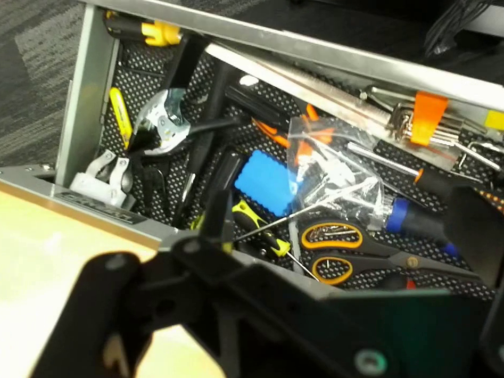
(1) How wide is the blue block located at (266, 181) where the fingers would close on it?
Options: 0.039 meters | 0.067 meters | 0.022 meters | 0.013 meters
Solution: 0.067 meters
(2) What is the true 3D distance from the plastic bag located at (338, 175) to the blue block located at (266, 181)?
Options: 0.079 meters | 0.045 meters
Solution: 0.079 meters
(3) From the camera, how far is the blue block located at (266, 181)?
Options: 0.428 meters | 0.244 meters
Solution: 0.428 meters
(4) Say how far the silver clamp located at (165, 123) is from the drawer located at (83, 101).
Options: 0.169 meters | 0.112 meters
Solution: 0.112 meters
